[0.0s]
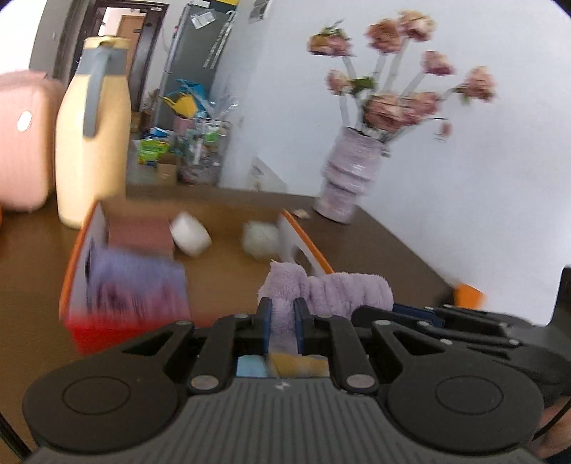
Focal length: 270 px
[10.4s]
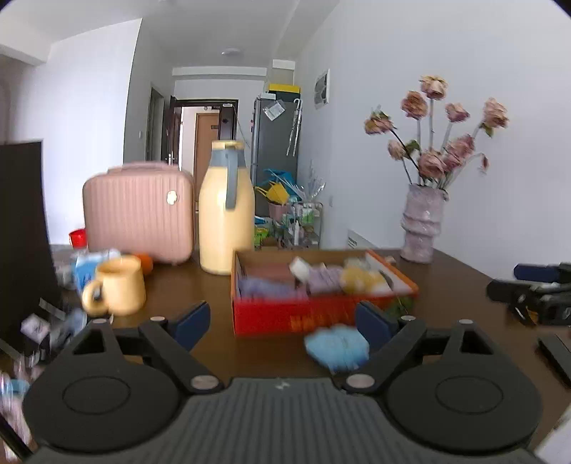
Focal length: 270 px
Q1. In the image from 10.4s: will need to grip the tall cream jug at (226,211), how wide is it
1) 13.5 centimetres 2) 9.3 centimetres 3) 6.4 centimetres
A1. 1

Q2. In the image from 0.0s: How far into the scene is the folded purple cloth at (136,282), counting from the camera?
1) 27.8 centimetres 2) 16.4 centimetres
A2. 1

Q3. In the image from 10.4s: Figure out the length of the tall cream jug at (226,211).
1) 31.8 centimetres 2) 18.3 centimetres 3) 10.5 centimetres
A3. 1

